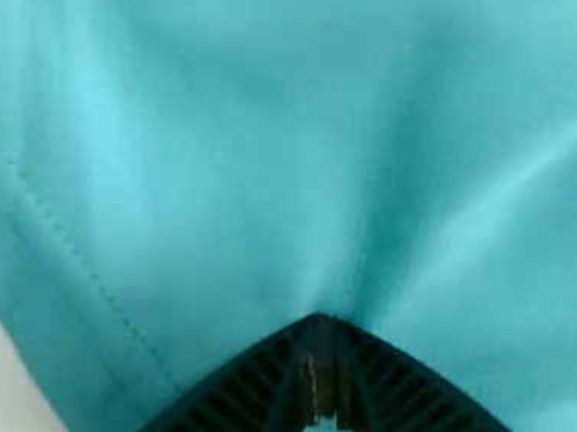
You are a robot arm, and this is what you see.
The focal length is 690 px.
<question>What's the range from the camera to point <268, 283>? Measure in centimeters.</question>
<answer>About 13.0 centimeters.</answer>
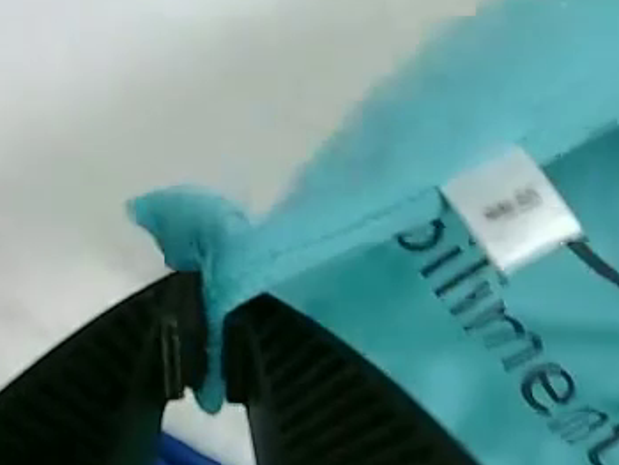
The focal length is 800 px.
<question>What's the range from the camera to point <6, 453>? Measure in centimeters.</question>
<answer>About 9.0 centimeters.</answer>
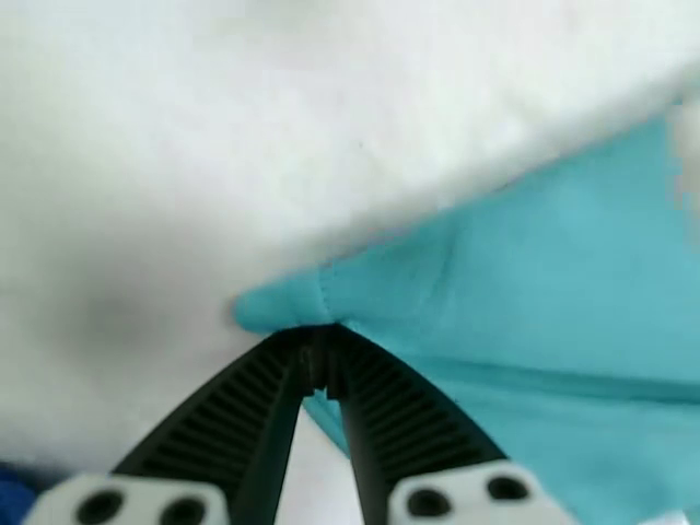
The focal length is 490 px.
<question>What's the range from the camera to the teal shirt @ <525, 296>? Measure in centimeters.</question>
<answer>About 13.9 centimeters.</answer>
